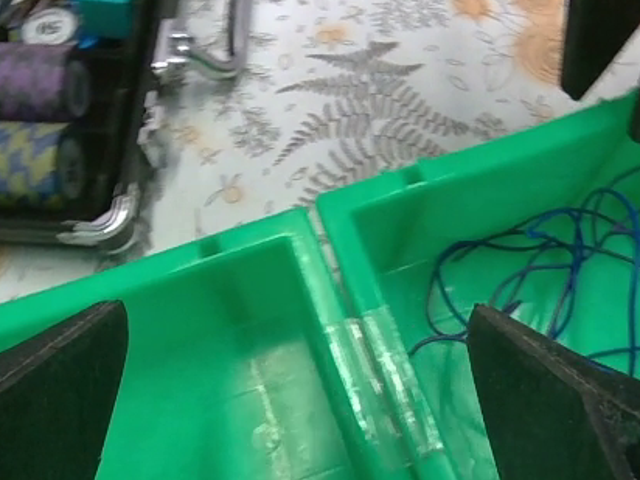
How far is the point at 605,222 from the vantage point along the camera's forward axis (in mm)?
285

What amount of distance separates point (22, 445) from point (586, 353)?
23.3cm

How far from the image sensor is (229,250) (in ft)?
0.654

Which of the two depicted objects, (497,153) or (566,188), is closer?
(497,153)

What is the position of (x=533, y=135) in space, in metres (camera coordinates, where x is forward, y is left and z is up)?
(0.216, -0.075, 0.036)

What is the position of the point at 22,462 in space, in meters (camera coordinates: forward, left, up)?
(0.094, 0.047, -0.035)

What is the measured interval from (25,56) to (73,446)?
0.216 metres

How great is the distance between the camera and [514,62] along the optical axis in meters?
0.327

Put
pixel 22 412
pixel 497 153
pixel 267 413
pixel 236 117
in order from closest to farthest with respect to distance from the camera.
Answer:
pixel 22 412 → pixel 497 153 → pixel 267 413 → pixel 236 117

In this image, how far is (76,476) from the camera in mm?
117

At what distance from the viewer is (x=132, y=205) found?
263 mm

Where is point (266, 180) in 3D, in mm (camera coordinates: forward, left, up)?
(299, 26, 29)

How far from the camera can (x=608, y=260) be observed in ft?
0.915

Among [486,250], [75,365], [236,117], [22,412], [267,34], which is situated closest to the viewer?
[22,412]

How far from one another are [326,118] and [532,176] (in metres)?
0.118

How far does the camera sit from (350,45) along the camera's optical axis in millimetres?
332

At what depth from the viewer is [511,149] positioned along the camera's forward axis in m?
0.213

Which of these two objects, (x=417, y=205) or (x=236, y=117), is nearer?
(x=417, y=205)

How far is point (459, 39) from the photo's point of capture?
0.333 m

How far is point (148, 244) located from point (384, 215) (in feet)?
0.413

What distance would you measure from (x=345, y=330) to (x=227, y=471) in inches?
3.83

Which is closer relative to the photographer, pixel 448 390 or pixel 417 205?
pixel 417 205

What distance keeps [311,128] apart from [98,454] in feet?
0.701
